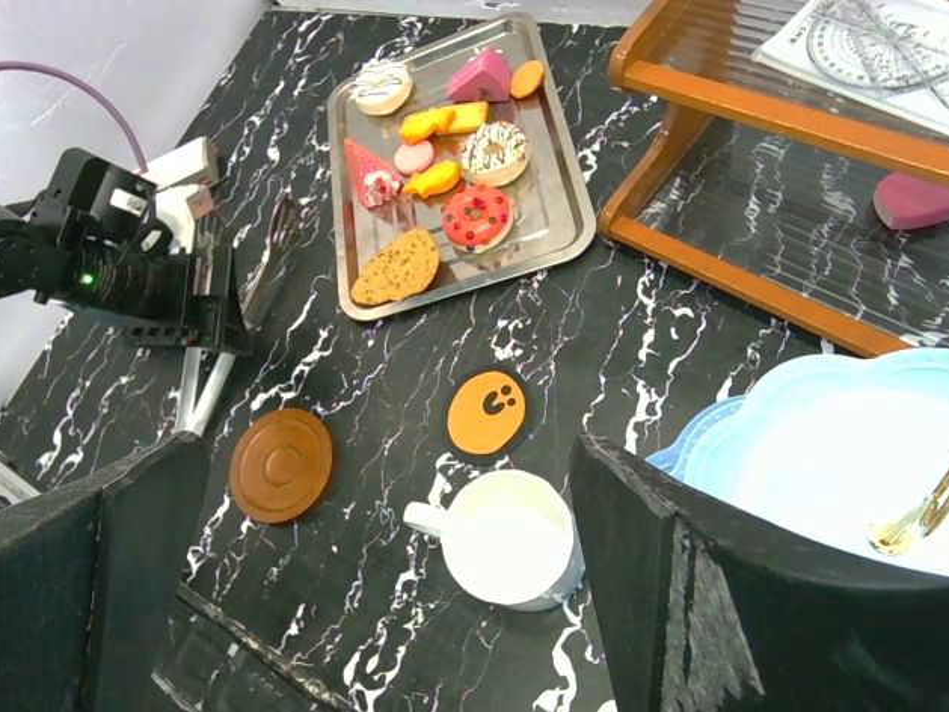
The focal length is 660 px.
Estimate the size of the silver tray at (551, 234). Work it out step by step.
Actual size ~ 25.7 cm
Edge pixels: (334, 199), (567, 128)
Size in pixels = sqrt((567 - 334)**2 + (199 - 128)**2) = 244 px
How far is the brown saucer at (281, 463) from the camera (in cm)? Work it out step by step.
Actual size ~ 10.8 cm
Edge pixels: (240, 507), (322, 425)
Size in pixels = sqrt((322 - 240)**2 + (507 - 425)**2) = 116 px
Distance = focal length * actual size / size in pixels = 660 * 10.8 / 116 = 61.4 cm
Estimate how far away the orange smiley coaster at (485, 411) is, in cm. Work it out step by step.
Actual size ~ 7.9 cm
Edge pixels: (449, 440), (525, 389)
Size in pixels = sqrt((525 - 449)**2 + (440 - 389)**2) = 92 px
Distance = focal length * actual size / size in pixels = 660 * 7.9 / 92 = 56.7 cm
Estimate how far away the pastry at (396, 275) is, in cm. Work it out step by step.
Actual size ~ 9.4 cm
Edge pixels: (361, 304), (435, 244)
Size in pixels = sqrt((435 - 361)**2 + (304 - 244)**2) = 95 px
Distance = focal length * actual size / size in pixels = 660 * 9.4 / 95 = 65.3 cm
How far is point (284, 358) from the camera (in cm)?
67.2
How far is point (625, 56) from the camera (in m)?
0.443
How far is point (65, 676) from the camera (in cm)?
8.9
